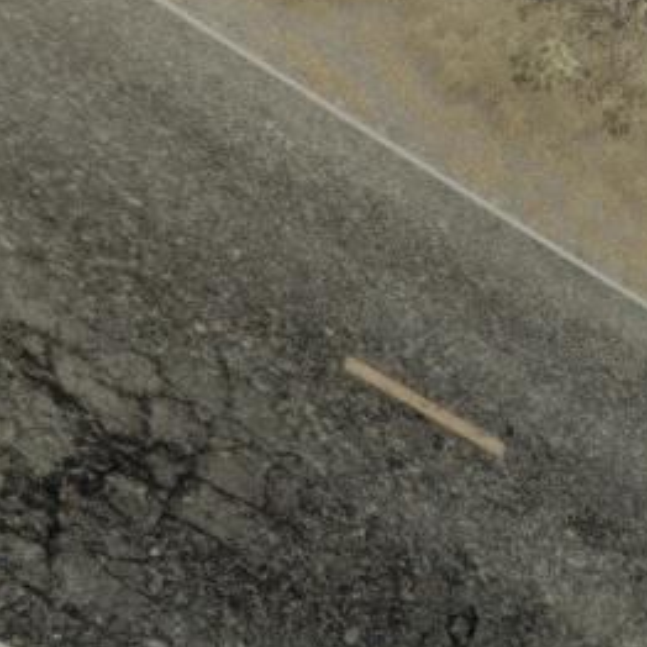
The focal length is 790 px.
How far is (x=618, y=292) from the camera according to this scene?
35.5 ft

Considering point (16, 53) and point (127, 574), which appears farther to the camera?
point (16, 53)

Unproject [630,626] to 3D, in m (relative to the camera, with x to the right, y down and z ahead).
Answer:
(2.67, 2.75, 7.40)

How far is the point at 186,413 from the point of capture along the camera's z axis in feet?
19.9

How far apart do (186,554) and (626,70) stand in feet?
28.3

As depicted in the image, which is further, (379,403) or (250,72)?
(250,72)

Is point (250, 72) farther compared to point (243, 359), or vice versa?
point (250, 72)

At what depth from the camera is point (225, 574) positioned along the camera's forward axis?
550cm

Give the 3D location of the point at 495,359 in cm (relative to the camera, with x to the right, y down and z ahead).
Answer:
(165, 43, 854)

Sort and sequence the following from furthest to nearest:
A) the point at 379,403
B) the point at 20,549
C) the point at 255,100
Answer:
the point at 255,100 > the point at 379,403 > the point at 20,549

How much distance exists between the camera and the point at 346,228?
8503mm

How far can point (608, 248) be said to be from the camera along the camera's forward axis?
1169cm

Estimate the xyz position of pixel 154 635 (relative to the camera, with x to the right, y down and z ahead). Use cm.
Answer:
(-113, 211, 497)

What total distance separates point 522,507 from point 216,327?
10.7 feet

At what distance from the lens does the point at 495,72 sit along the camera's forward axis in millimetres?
12093

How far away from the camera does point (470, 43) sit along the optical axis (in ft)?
40.6

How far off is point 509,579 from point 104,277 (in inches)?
168

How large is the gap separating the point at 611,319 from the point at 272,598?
20.5ft

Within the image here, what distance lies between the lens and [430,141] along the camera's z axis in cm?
1085

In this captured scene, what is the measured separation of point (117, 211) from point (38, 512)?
2.93m

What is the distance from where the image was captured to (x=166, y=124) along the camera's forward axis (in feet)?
26.0

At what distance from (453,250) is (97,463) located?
5186mm

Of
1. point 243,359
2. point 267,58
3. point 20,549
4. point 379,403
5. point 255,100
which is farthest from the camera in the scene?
point 267,58
